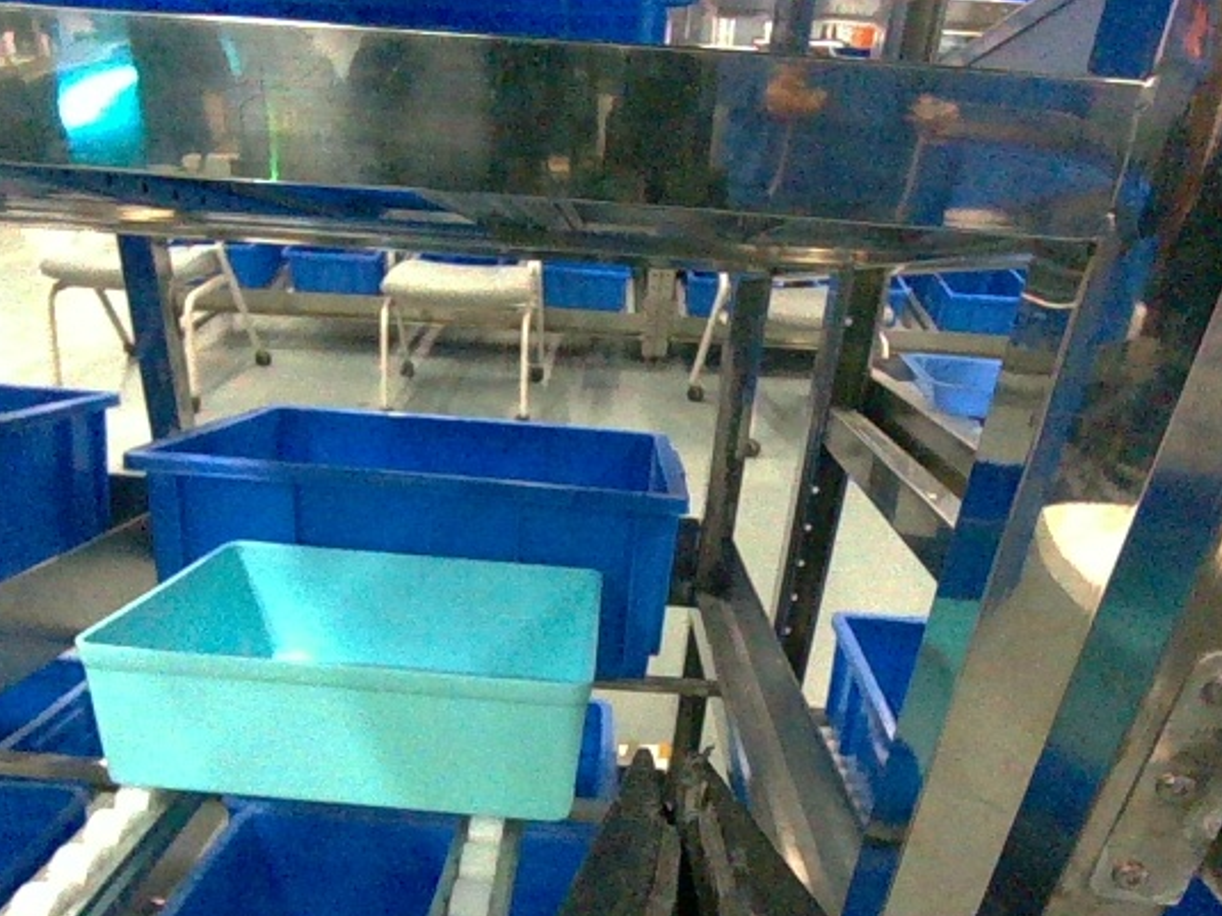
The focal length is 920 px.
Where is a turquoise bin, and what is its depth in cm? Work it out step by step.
Position in the image: (236, 711)
Endpoints: (82, 654), (587, 696)
Apparent size = sqrt((587 - 82)**2 + (696 - 654)**2) = 507 px
Actual size ~ 31.8 cm
Depth = focal length * actual size / apparent size = 920 * 31.8 / 507 = 57.7 cm
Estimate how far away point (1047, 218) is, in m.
0.223
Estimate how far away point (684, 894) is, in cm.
8.5
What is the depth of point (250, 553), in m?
0.799
